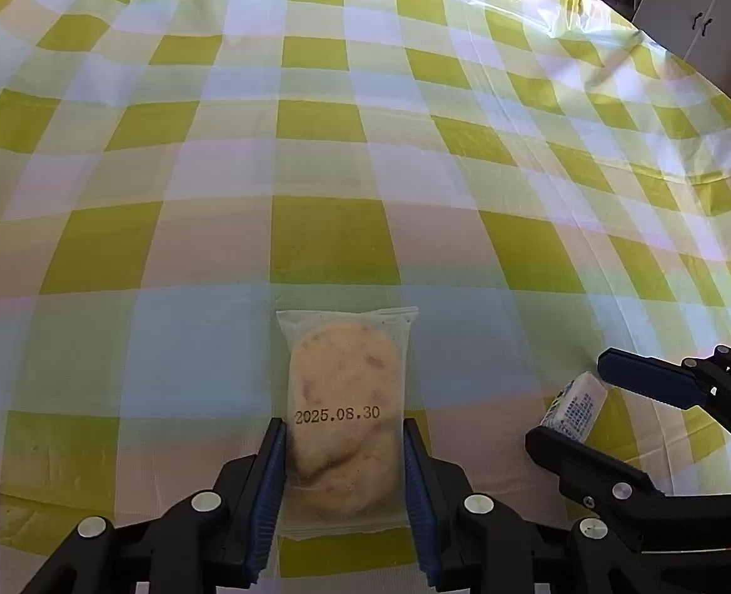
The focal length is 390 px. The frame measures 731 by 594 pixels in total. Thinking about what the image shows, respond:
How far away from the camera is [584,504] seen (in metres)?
0.102

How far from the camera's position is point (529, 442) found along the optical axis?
0.441 ft

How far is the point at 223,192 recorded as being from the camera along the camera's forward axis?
184 millimetres

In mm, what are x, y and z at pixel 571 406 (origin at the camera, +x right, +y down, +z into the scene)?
(81, 40, 130)

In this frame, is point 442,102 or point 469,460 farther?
point 442,102

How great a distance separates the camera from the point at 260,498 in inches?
2.94

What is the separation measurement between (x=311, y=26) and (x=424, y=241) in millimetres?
269

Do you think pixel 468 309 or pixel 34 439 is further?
pixel 468 309

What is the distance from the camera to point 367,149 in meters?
0.227

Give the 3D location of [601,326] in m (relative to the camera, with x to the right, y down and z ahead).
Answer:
(0.131, 0.013, 0.185)

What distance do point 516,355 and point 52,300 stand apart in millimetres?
211

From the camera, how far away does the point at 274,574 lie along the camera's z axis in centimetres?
9.6

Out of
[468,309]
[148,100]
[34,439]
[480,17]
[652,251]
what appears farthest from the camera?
[480,17]

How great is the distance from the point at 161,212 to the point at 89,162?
0.265ft

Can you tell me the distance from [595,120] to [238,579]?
0.473 meters

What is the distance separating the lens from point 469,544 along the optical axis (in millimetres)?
63

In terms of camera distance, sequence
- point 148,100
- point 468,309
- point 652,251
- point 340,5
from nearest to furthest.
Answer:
point 468,309 < point 148,100 < point 652,251 < point 340,5

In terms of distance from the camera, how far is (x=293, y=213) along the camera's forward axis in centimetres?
18.3

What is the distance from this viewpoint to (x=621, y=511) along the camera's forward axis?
0.083 m

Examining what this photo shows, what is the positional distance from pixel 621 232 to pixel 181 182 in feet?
0.991

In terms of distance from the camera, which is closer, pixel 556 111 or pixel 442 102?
pixel 442 102

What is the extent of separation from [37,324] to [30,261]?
4.2 centimetres

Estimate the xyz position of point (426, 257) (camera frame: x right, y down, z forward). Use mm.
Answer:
(29, -19, 183)
